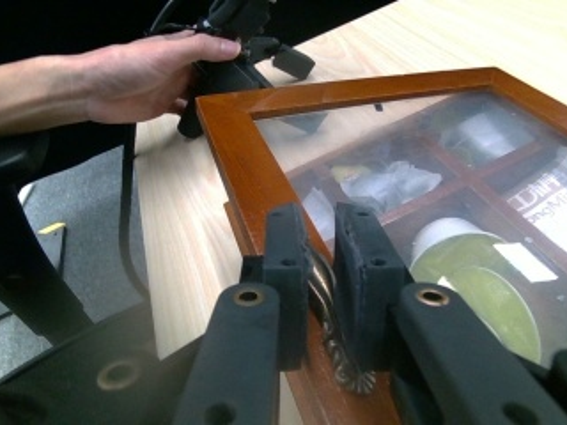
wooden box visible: Yes
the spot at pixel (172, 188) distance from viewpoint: 14.1 inches
